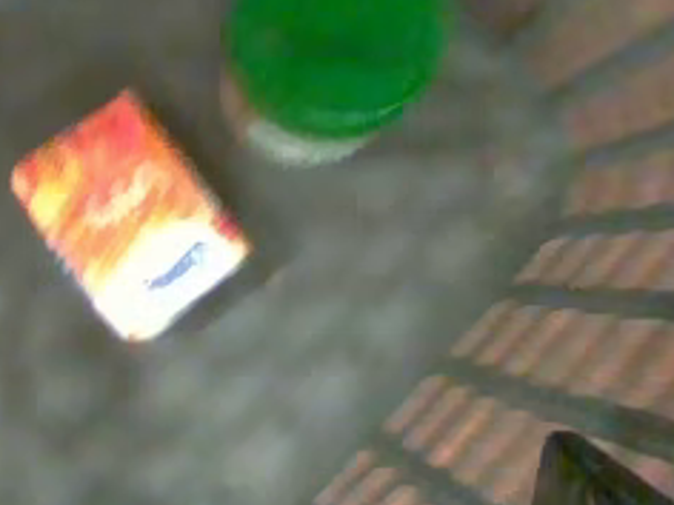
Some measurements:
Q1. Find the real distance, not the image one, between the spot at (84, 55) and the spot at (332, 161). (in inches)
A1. 4.2 in

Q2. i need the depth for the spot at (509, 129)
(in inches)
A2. 14.6 in

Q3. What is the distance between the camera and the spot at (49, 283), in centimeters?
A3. 34.4 cm

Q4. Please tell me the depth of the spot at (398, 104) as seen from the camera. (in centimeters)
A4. 28.4 cm

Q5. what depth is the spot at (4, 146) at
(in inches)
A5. 13.6 in

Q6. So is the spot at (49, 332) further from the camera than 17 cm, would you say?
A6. Yes

